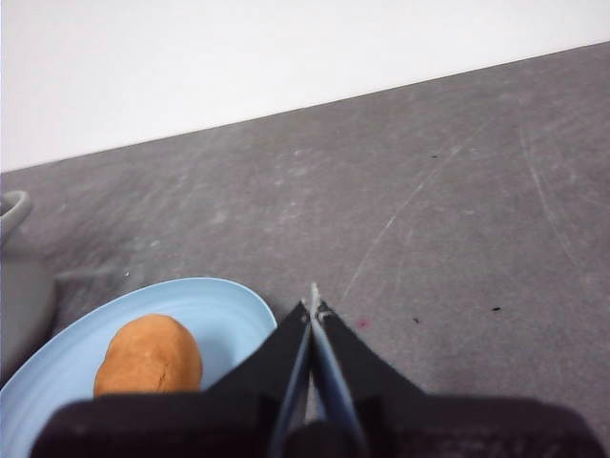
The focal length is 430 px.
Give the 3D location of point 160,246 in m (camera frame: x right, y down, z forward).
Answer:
(-0.162, 0.020, 0.460)

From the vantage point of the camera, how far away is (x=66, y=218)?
58.0cm

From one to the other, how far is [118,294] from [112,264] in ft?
0.191

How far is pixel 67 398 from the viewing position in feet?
1.003

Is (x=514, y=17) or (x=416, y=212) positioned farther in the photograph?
(x=514, y=17)

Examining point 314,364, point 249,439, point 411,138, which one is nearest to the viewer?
point 249,439

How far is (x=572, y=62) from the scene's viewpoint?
63.1cm

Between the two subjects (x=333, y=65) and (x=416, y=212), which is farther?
(x=333, y=65)

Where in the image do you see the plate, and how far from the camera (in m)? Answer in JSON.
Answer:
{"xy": [213, 310], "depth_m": 0.340}

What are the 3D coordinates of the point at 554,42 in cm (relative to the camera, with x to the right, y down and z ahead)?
(38.0, -29.1, 67.7)

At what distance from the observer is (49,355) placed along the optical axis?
322mm

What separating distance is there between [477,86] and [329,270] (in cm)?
43.4

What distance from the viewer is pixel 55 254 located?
1.647 feet

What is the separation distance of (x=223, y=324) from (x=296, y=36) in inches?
20.91

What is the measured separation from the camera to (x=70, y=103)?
2.545ft

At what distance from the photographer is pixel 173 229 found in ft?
1.597

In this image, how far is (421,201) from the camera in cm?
41.6

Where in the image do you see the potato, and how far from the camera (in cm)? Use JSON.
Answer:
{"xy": [149, 358], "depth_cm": 24.4}

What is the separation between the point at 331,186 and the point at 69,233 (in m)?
0.333
